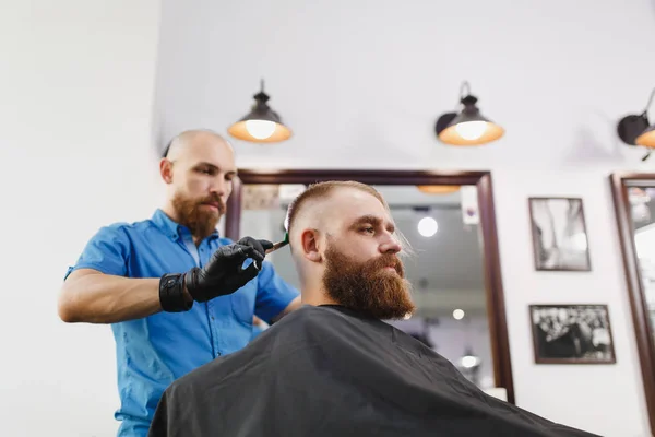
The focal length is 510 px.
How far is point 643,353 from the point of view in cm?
253

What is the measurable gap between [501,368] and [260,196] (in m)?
1.48

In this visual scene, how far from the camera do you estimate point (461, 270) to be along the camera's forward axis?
9.66ft

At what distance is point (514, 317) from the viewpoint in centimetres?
257

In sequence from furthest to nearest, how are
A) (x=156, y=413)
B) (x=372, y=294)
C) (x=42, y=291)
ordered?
1. (x=42, y=291)
2. (x=372, y=294)
3. (x=156, y=413)

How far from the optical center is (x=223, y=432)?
1.05 metres

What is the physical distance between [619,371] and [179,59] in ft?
9.18

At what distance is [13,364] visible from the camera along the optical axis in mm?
2109

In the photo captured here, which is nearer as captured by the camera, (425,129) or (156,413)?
(156,413)

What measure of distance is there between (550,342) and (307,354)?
1.84m

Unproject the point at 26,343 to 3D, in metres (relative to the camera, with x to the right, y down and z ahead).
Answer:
(-1.25, 0.52, 2.13)

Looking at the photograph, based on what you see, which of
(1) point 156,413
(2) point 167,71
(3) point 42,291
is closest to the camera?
(1) point 156,413

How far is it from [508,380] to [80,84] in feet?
8.19

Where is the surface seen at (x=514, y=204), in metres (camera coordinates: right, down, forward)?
(1.00, -0.07, 2.74)

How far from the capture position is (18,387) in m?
2.08

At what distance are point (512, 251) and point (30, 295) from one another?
7.50 ft

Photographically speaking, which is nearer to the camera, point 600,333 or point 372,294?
point 372,294

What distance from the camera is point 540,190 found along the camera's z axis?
2.77m

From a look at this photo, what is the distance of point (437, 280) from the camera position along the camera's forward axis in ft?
11.5

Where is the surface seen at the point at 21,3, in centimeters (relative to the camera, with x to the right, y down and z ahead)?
(-153, -107, 256)

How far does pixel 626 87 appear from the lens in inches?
119

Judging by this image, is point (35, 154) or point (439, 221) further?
point (439, 221)

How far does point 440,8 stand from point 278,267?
1.84 meters
